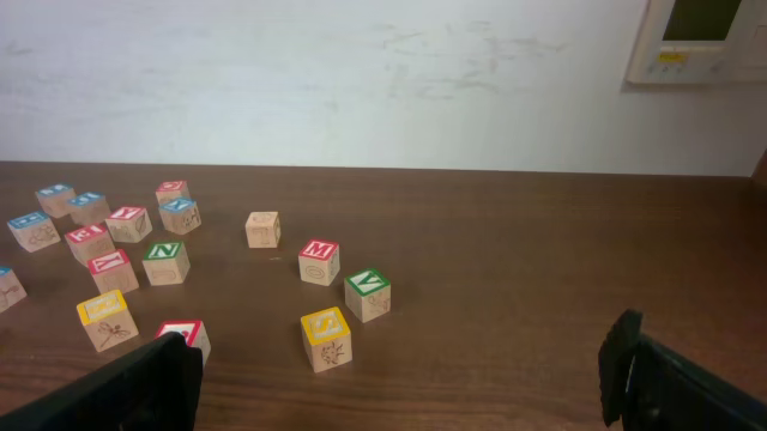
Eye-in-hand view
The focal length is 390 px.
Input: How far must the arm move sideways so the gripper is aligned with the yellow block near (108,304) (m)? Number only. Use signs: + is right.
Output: -0.220
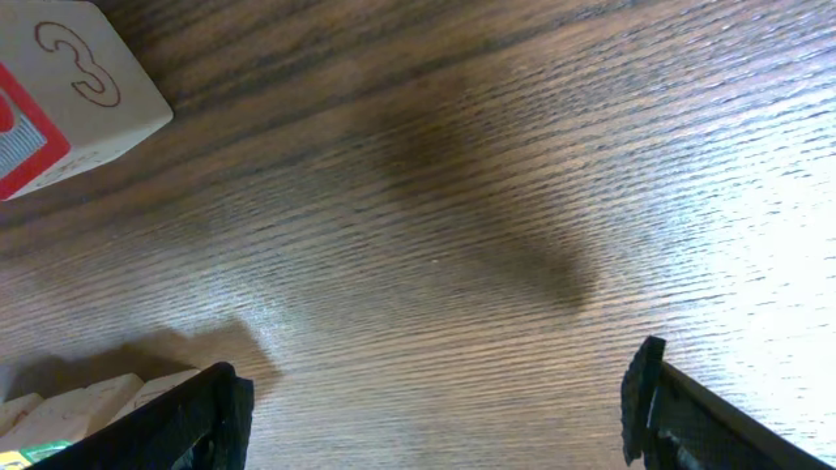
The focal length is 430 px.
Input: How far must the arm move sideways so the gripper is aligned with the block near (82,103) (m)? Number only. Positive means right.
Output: -0.070
